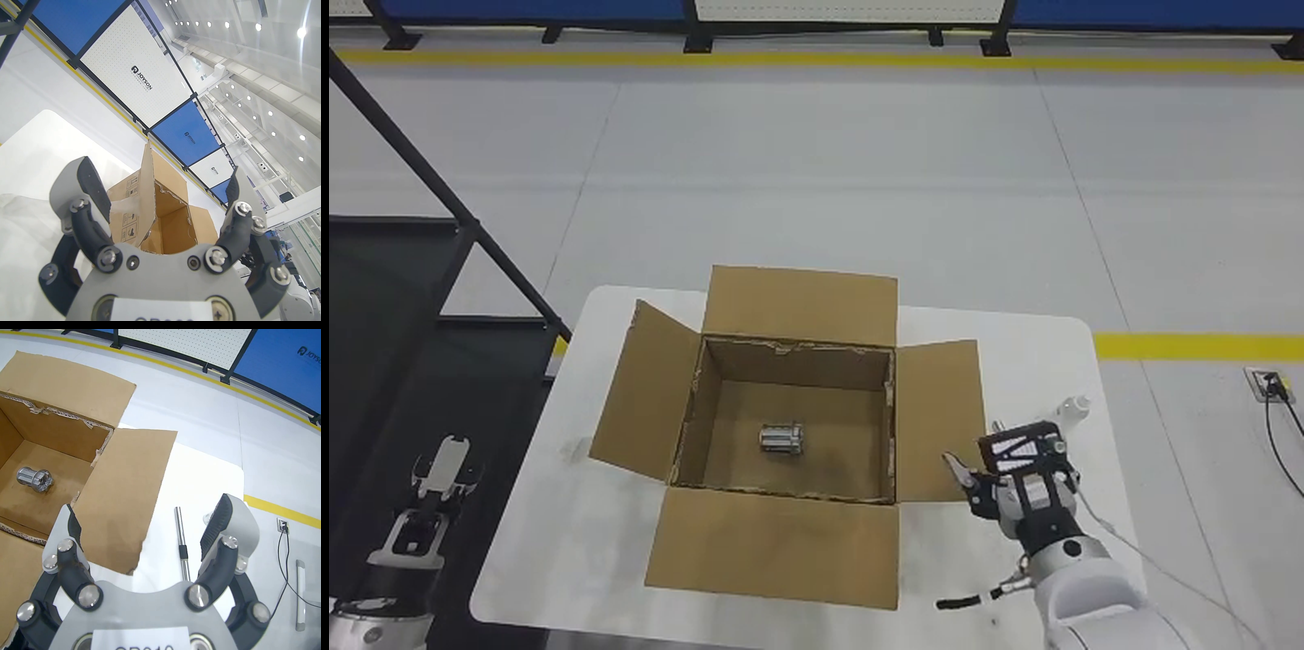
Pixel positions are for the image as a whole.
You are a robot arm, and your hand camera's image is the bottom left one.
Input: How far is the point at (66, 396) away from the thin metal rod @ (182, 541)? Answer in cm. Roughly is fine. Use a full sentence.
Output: In the real scene, the point at (66, 396) and the thin metal rod @ (182, 541) are separated by 42 cm, point to point.
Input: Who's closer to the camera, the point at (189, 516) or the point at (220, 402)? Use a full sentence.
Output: From the camera's viewpoint, the closer of the point at (189, 516) and the point at (220, 402) is the point at (189, 516).
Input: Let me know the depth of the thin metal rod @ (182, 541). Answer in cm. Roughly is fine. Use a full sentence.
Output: The depth of the thin metal rod @ (182, 541) is 38 cm.
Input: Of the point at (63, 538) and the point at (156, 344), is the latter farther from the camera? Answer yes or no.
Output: yes
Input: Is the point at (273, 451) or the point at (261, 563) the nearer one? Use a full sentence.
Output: Comparing the point at (273, 451) and the point at (261, 563), the smaller distance from the camera belongs to the point at (261, 563).
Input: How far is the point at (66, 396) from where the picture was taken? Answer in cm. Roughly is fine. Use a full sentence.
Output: Looking through the camera, the point at (66, 396) is about 27 cm away.
